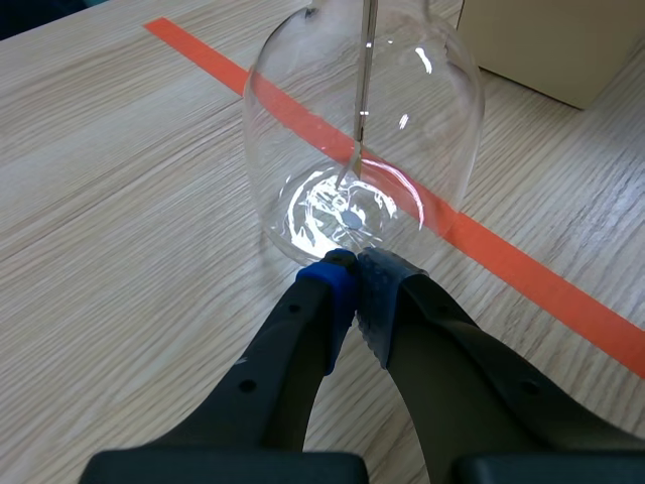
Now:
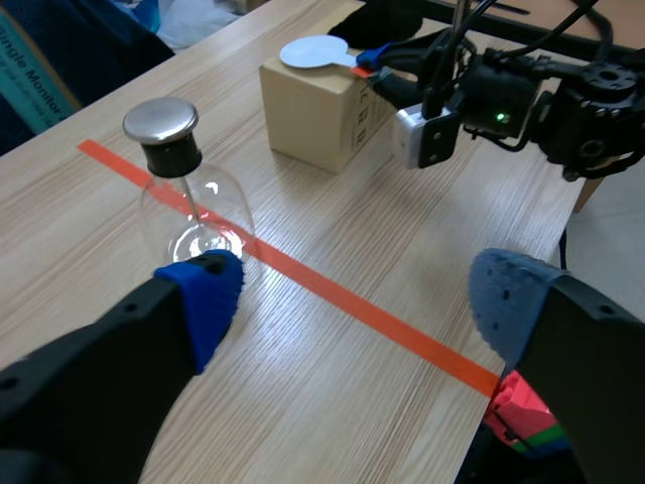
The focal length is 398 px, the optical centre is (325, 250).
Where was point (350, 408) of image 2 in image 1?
out of view
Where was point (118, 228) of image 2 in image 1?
[189, 149]
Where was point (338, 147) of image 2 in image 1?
[617, 51]
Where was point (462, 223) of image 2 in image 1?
out of view
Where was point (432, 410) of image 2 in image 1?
out of view
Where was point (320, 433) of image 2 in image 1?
out of view
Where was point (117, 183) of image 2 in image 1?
[197, 79]
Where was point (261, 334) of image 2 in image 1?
hidden
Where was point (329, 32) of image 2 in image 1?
out of view
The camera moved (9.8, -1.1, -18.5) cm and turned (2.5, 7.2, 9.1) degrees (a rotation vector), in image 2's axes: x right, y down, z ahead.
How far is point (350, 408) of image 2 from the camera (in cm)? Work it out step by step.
Match in image 1: out of view, so can't triangulate
Estimated depth ≈ 29.8 cm
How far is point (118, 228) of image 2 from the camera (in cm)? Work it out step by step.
Match in image 1: (189, 149)
Lens distortion: small
Without the rotation = (189, 149) rotated by (-2.5, -7.2, -9.1) degrees = (118, 190)
Disparity in y = 190 - 228 = -38 px
Pixels from centre = 190 - 250 = -60 px
Depth = (focal length · move down - pixels from centre · move ahead) / disparity = (398 · (-1.1) - (-60) · (-18.5)) / (-38) = (-437.8 - 1110) / (-38) = -1547.8 / (-38) = 40.7 cm
